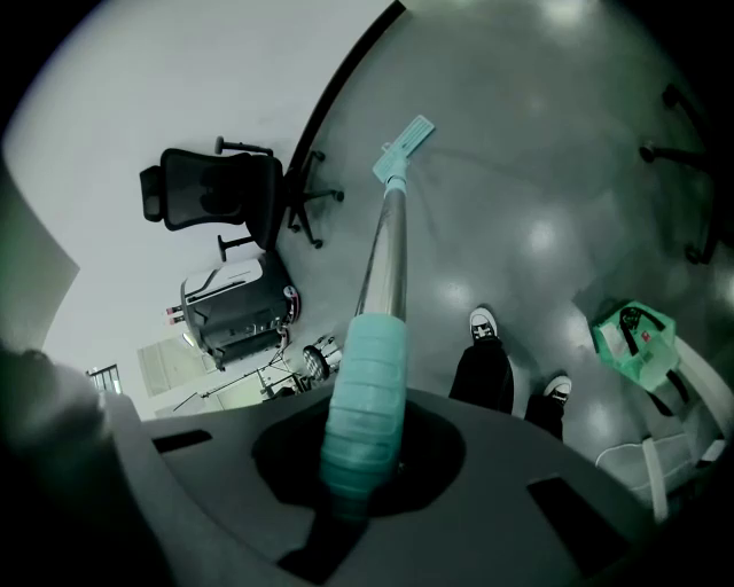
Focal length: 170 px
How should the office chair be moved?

Push it slowly by its backrest so it rolls on its casters without tipping.

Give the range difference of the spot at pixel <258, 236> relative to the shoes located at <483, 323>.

32.2 cm

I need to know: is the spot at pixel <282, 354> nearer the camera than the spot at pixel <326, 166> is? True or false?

False

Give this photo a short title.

Fisheye view of an indoor floor

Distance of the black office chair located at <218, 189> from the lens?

79.2 cm

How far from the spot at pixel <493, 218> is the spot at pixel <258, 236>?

117.6 cm

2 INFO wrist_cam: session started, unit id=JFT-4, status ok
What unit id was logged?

JFT-4

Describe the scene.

A fisheye view looks down on a smooth grey floor, with a metal tube running out to a flat teal head. An office chair and a dark wheeled machine or case stand near a pale wall on the left. Someone in dark trousers and black-and-white sneakers stands at the lower right, near a green bag-like item.

